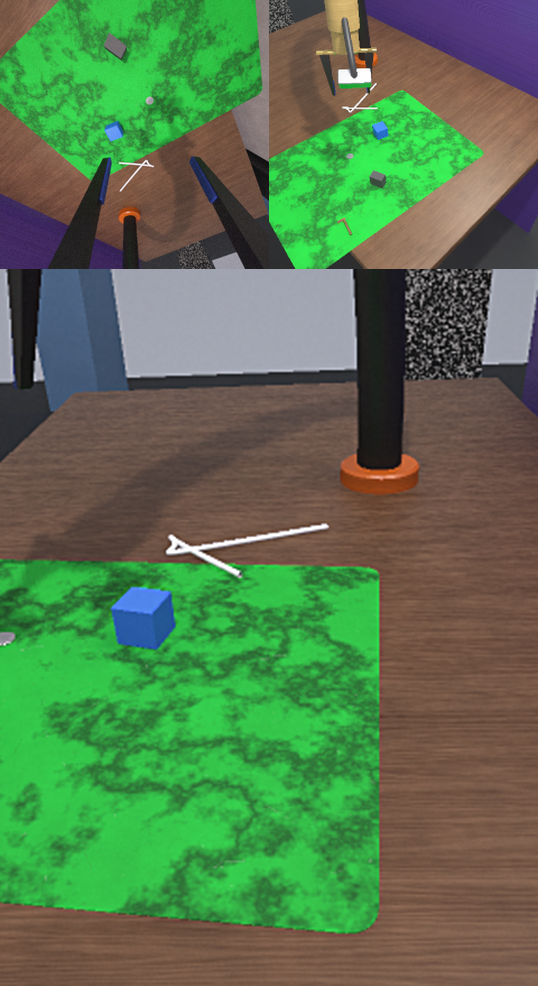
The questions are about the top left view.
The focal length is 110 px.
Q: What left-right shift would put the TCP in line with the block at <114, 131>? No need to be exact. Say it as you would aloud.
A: Left six centimetres.
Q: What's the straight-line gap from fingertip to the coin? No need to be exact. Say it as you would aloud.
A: Twenty centimetres.
